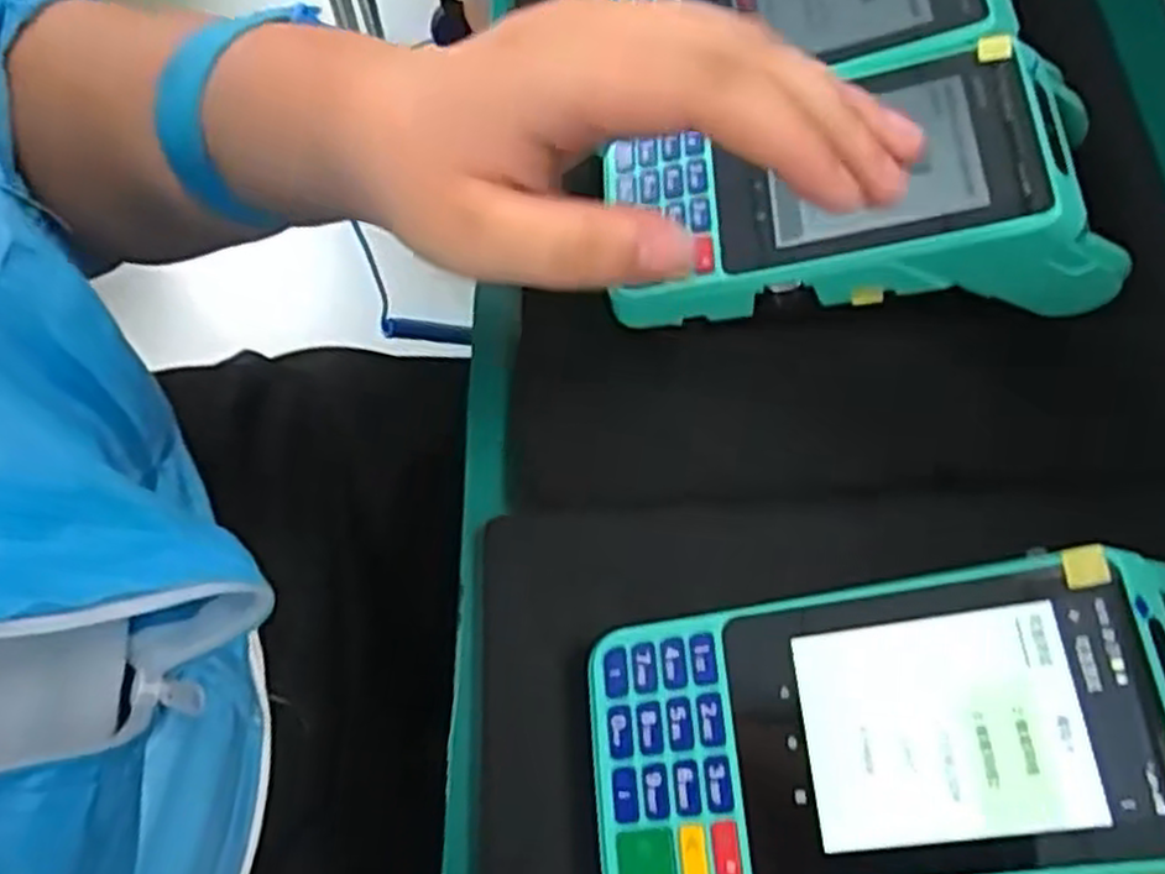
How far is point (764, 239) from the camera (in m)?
0.277
